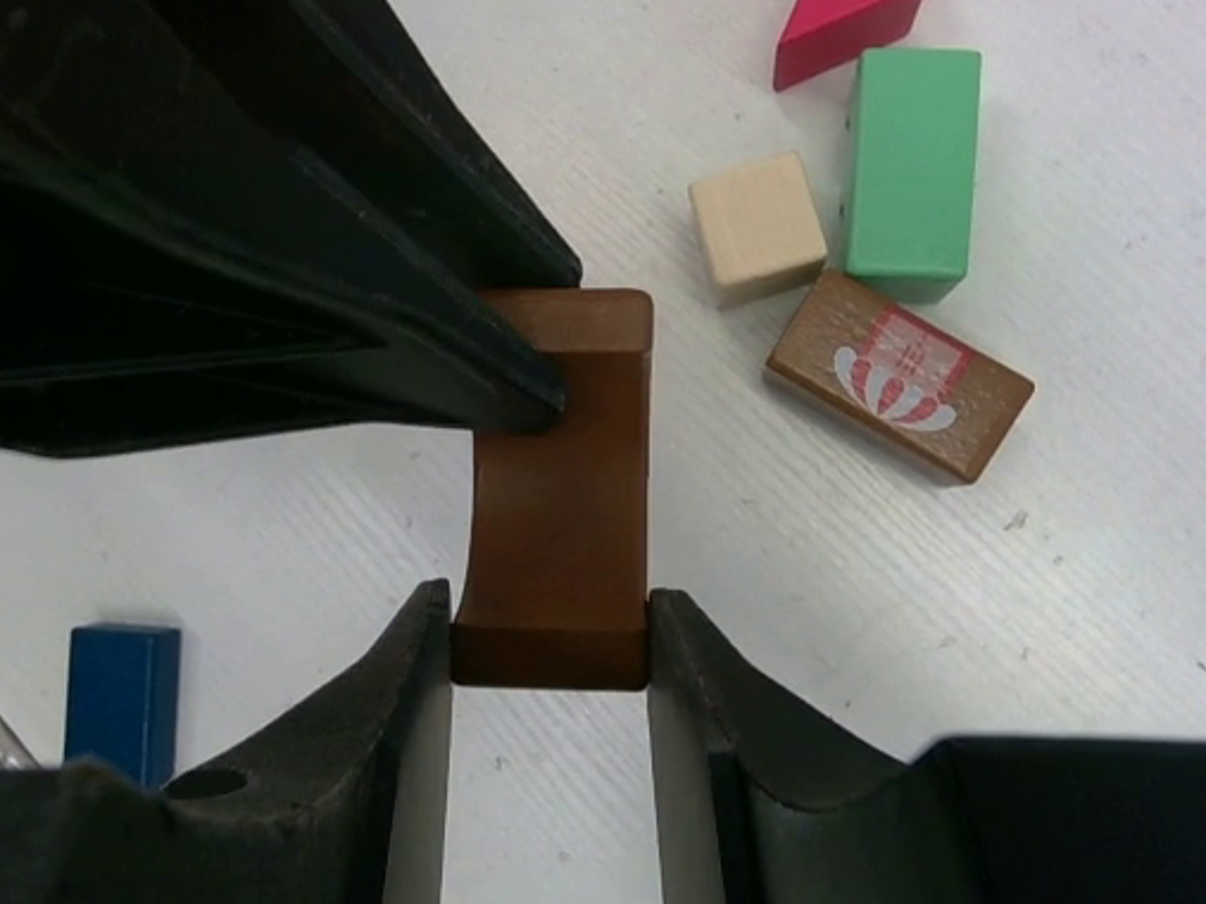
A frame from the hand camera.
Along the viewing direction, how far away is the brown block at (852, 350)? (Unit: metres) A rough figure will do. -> Approximately 0.23 m.
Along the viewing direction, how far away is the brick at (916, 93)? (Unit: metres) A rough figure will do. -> Approximately 0.23 m.
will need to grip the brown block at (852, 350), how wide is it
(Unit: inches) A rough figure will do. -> About 1 in across.
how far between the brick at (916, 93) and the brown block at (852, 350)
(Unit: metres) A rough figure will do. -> That's roughly 0.07 m.
